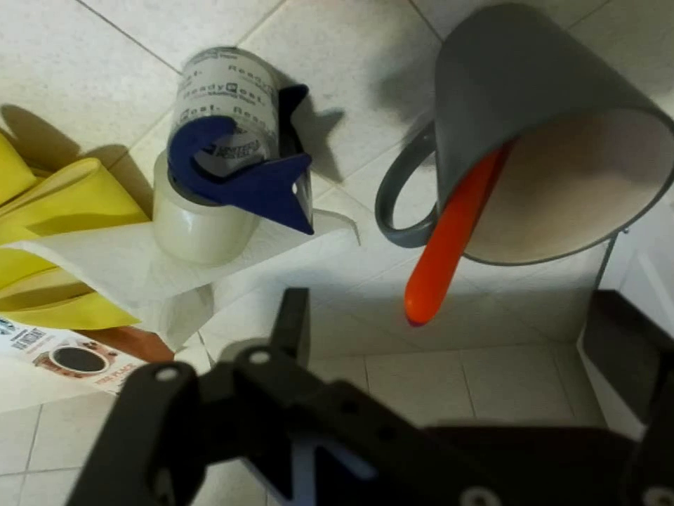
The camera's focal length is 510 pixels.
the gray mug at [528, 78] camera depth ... 19.6 centimeters
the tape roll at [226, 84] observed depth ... 23.7 centimeters
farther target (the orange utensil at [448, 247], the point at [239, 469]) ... The point at [239, 469]
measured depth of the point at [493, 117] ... 19.3 centimeters
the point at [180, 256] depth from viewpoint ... 29.8 centimeters
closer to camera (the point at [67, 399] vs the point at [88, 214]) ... The point at [88, 214]
